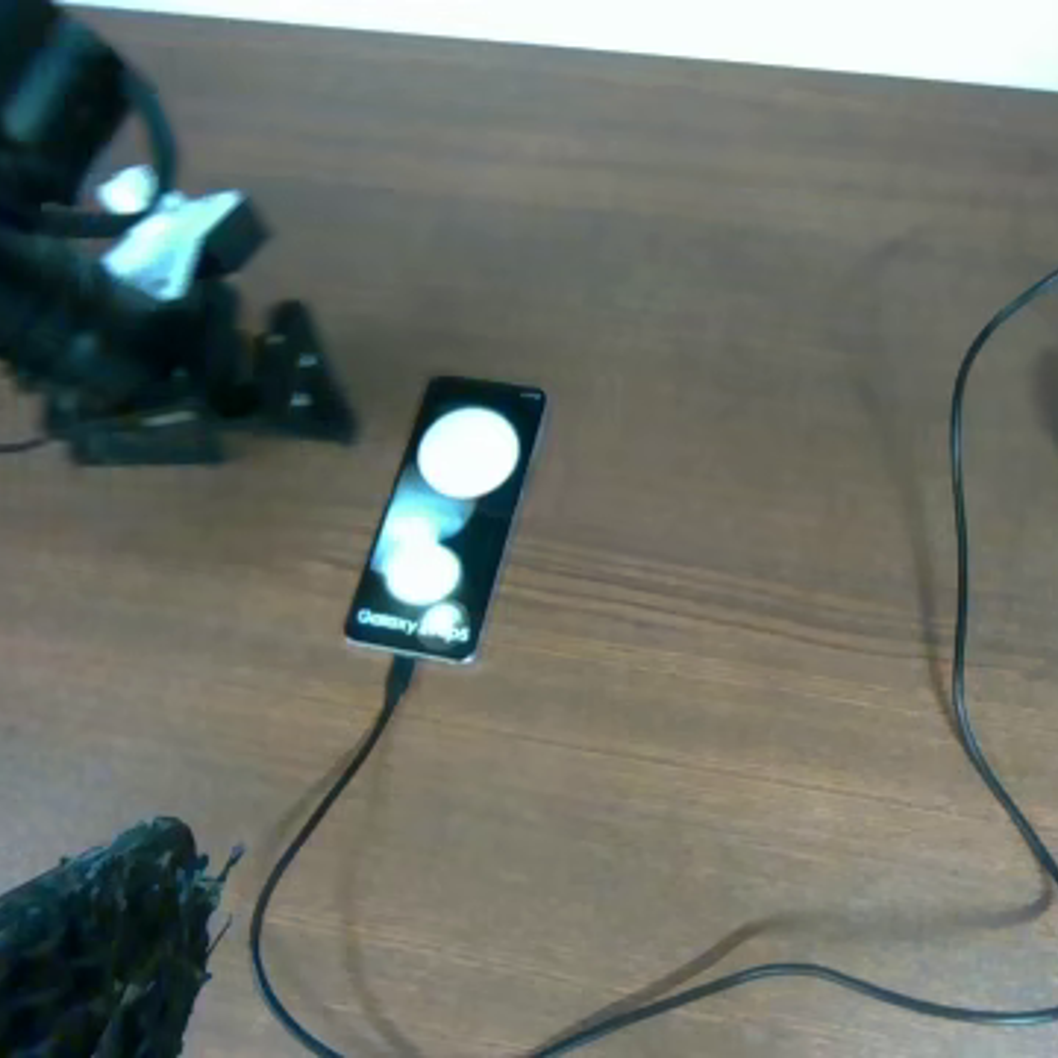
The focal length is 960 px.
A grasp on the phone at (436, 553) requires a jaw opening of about 7 cm.
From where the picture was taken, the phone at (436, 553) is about 51 cm away.
